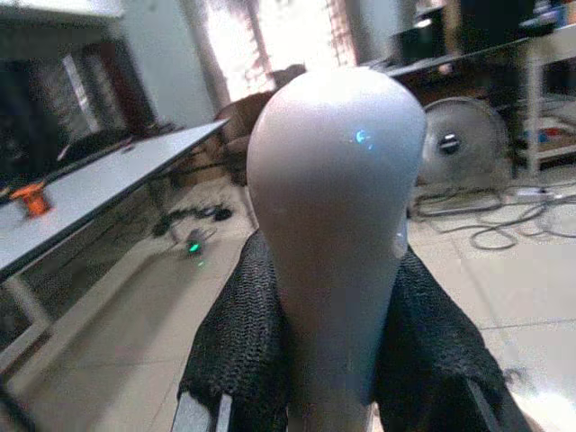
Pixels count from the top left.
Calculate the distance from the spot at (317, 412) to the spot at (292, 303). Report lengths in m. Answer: ~0.028 metres
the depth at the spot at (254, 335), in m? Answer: I'd estimate 0.059 metres.
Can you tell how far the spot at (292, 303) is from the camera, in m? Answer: Close to 0.060 metres.
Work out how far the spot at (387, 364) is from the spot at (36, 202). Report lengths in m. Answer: Somewhere around 1.238 metres.
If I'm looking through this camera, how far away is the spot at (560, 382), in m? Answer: 0.881 metres from the camera.
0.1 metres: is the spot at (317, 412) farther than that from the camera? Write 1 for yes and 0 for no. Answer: 0
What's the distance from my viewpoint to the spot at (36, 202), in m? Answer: The camera is 1.052 metres from the spot at (36, 202).
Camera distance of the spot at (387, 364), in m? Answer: That's 0.068 metres.
